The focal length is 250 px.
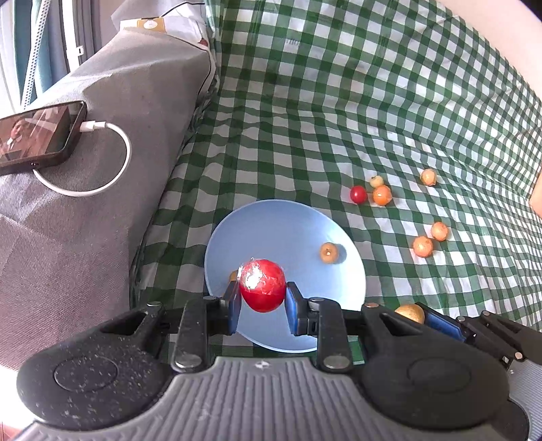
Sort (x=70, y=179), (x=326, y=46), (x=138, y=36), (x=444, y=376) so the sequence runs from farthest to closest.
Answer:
1. (x=326, y=46)
2. (x=138, y=36)
3. (x=70, y=179)
4. (x=444, y=376)

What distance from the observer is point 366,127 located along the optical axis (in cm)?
53.9

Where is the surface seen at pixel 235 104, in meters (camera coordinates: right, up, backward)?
(-0.060, 0.253, -0.481)

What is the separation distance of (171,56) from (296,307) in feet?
1.164

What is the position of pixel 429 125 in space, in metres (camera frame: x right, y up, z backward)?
(0.454, 0.276, -0.545)

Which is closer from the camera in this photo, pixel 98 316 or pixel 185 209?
pixel 98 316

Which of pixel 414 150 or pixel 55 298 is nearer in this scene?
pixel 55 298

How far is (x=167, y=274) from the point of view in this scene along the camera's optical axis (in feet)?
0.839

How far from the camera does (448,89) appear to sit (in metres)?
0.469

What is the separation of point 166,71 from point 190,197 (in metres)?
0.173

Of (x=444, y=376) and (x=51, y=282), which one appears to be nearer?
(x=444, y=376)

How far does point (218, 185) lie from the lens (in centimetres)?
34.8

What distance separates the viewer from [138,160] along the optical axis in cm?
22.0

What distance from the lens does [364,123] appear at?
0.542 m

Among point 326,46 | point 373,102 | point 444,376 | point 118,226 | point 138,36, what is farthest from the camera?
point 373,102

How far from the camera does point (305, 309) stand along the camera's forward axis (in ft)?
0.339

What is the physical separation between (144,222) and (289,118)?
0.372 metres

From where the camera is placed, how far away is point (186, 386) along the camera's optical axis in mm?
49

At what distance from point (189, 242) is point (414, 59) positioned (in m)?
0.648

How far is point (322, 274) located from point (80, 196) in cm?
26.9

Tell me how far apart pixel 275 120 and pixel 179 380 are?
1.610ft

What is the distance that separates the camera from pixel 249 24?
40.9cm

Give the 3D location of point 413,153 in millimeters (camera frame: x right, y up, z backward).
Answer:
(372, 180, -529)
